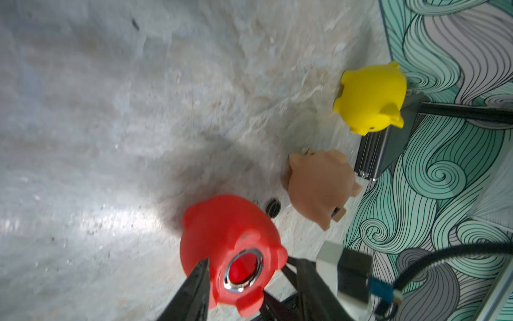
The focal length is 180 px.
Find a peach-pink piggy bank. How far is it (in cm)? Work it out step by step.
Location: (319, 186)
Opposite edges: (305, 152), (339, 220)
Apparent size = sqrt((339 - 305)**2 + (220 - 152)**2) = 76 px
Physical size ~ 12.0 cm
Depth = focal length * physical size / apparent size = 180 * 12.0 / 76 = 28.4 cm
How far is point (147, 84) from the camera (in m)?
0.16
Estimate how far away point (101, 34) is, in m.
0.13
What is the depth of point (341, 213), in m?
0.30
